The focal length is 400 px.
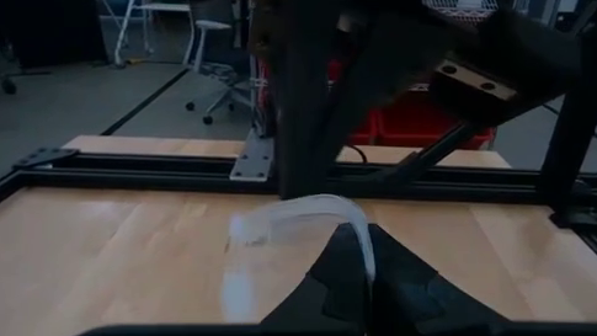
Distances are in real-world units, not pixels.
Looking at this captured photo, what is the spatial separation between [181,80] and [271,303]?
150.63 inches

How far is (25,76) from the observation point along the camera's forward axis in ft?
12.800

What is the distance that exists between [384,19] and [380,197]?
0.412m

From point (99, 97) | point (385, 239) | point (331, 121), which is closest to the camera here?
point (385, 239)

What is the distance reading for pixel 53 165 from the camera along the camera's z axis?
0.575 meters

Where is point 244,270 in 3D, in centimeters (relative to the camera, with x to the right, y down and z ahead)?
(-5.4, 10.4, 40.8)

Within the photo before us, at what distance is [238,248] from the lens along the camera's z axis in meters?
0.439

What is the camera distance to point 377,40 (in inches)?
5.81

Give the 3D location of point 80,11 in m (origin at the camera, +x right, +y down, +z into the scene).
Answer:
(-2.133, -1.535, 4.037)

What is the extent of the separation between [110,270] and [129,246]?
0.128 feet

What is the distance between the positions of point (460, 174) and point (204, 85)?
137.66 inches

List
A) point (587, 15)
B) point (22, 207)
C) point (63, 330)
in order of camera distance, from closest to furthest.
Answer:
point (63, 330)
point (587, 15)
point (22, 207)

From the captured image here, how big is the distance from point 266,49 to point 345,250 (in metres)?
0.108

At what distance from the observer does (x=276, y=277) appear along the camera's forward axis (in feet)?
1.309

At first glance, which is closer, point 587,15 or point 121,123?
point 587,15

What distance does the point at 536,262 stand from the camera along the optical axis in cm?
42.1

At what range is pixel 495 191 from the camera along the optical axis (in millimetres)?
532

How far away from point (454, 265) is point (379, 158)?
0.255 meters

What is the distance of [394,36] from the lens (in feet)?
0.487

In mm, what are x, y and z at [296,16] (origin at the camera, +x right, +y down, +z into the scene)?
(-1, -56, 149)

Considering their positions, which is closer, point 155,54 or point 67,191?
point 67,191

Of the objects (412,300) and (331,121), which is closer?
(412,300)

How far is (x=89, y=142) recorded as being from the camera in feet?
2.197
